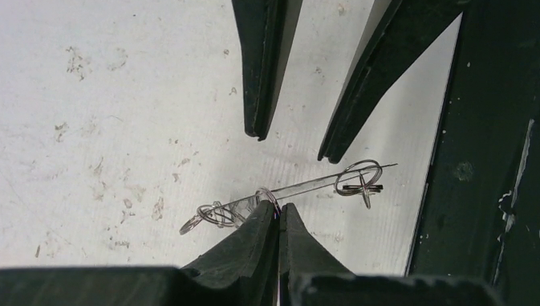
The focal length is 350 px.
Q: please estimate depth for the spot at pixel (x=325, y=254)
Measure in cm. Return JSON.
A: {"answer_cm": 8.5}
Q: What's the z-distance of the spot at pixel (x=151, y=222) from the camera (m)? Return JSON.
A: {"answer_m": 0.330}
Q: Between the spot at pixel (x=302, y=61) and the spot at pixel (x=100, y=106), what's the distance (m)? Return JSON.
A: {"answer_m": 0.203}
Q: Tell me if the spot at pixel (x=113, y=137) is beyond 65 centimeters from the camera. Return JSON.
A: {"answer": false}
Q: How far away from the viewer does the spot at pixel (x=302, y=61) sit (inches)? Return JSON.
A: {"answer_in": 12.1}
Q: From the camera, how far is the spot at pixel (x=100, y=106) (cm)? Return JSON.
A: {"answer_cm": 35.3}
